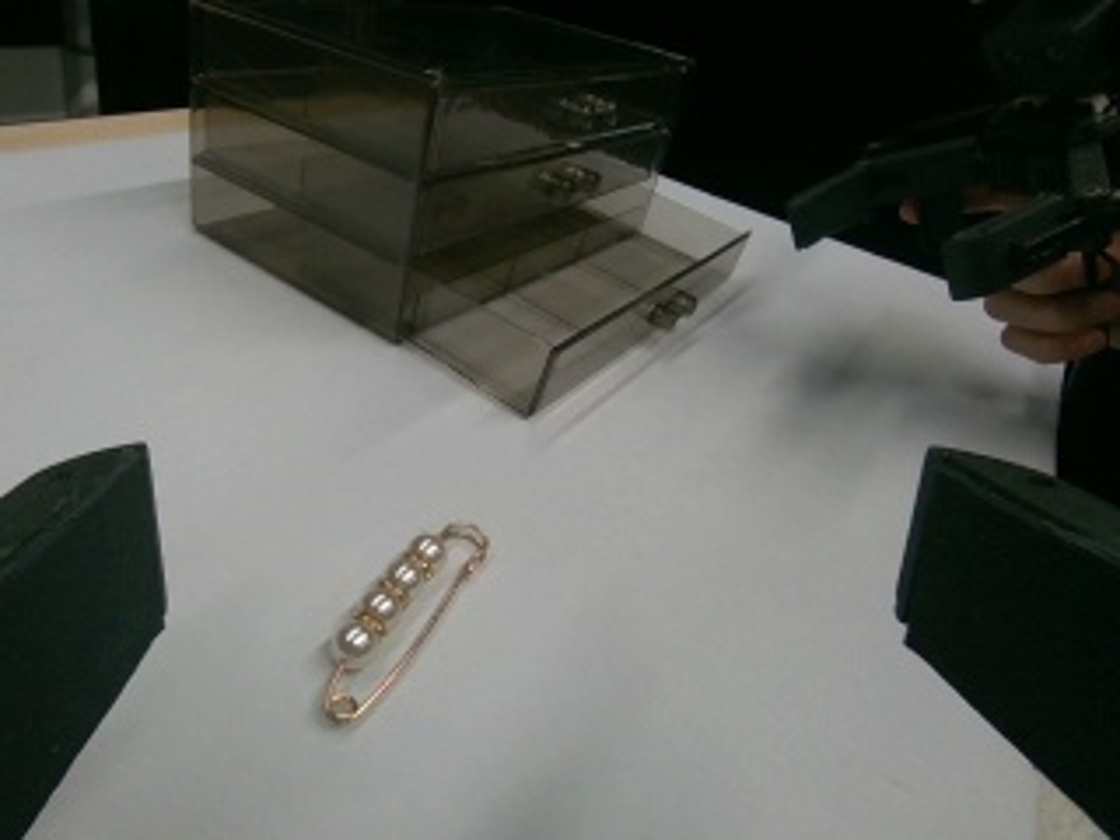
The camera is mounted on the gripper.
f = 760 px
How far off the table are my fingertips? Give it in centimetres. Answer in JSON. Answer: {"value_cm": 9.8}
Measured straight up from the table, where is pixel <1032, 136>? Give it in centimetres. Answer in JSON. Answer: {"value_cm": 12.7}
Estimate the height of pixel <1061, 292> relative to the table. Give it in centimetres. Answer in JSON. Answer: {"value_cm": 7.2}
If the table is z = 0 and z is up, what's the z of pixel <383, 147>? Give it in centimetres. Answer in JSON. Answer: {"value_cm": 7.8}
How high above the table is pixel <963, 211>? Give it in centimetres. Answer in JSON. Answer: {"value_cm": 8.8}
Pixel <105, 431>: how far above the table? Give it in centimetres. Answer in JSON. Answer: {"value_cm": 0.0}
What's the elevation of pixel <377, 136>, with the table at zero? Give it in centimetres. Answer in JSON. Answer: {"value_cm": 8.1}
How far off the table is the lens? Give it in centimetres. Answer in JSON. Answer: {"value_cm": 16.8}
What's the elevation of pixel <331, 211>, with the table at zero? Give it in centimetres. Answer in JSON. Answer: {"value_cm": 4.5}
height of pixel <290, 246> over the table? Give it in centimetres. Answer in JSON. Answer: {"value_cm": 2.0}
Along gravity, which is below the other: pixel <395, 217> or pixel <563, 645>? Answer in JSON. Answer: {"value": "pixel <563, 645>"}
